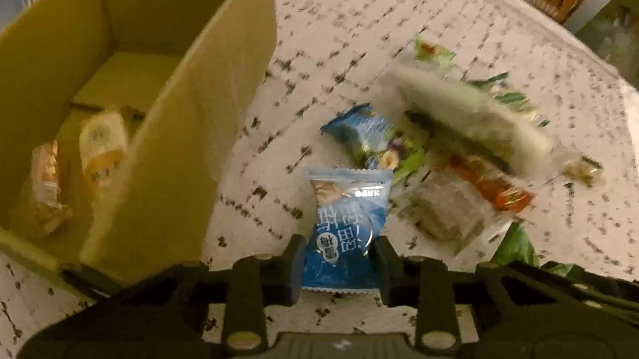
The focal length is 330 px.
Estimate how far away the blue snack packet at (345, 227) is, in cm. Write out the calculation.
True size ~ 3.2 cm
Edge pixels: (314, 225), (381, 230)
Size in pixels = sqrt((381 - 314)**2 + (230 - 225)**2) = 67 px
Distance = focal length * true size / size in pixels = 330 * 3.2 / 67 = 15.8 cm
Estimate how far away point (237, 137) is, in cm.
19.9
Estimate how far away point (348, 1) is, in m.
0.34
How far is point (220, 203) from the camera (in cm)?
18.6
